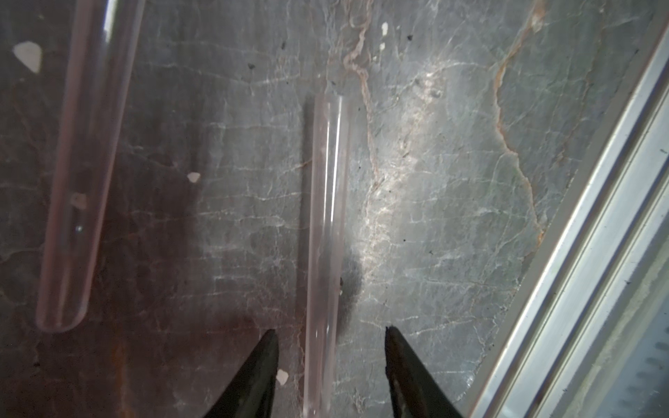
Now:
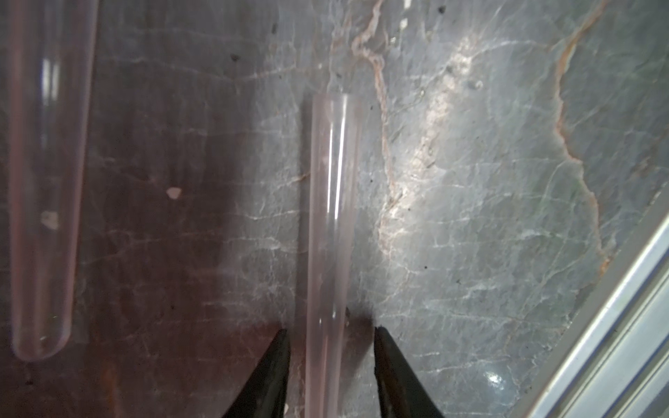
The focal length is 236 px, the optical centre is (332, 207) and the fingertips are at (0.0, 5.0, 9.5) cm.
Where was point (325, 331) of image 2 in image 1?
[323, 302]
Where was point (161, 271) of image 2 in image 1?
[177, 248]
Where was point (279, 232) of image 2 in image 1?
[284, 211]
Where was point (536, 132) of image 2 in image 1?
[483, 130]
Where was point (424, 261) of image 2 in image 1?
[403, 234]
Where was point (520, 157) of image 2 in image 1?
[472, 150]
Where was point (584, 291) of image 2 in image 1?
[527, 258]
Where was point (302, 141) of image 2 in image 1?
[304, 134]
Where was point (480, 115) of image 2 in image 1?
[441, 117]
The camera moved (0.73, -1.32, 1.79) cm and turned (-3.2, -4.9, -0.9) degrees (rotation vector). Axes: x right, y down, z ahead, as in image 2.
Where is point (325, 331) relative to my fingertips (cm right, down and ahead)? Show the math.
Same point in image 1: (323, 302)
Lens distortion: small
With the camera's turn undone = (323, 302) rotated by (3.2, 4.9, 0.9) degrees = (342, 287)
Shift in y = 287 - 331 = -44 px
Pixels from centre = 287 - 207 = 80 px
Depth = (focal length * move down - pixels from centre * move ahead) / shift = (236 * (-1.32) - 80 * 1.79) / (-44) = (-311.52 - 143.2) / (-44) = -454.72 / (-44) = 10.3 cm
Right of the camera ≈ -0.3 cm
Down from the camera ≈ 5.1 cm
Offset = (right, down, depth) - fingertips = (-0.3, 5.1, 10.3) - (0.0, 5.0, 9.5) = (-0.3, 0.1, 0.8) cm
Between the fingers? maybe
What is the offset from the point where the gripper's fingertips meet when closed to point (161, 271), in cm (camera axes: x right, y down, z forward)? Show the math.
Same point in image 1: (177, 248)
Lens distortion: small
With the camera's turn undone = (177, 248) rotated by (3.2, 4.9, 0.9) degrees = (205, 231)
Shift in x = 205 - 161 = 44 px
Pixels from centre = 205 - 332 = -127 px
Depth = (focal length * move right - pixels from centre * move ahead) / shift = (236 * 0.73 - (-127) * 1.79) / 44 = (172.28 - (-227.33)) / 44 = 399.61 / 44 = 9.1 cm
Right of the camera ≈ -6.6 cm
Down from the camera ≈ 2.3 cm
Offset = (right, down, depth) - fingertips = (-6.6, 2.3, 9.1) - (0.0, 5.0, 9.5) = (-6.6, -2.7, -0.4) cm
Between the fingers? no
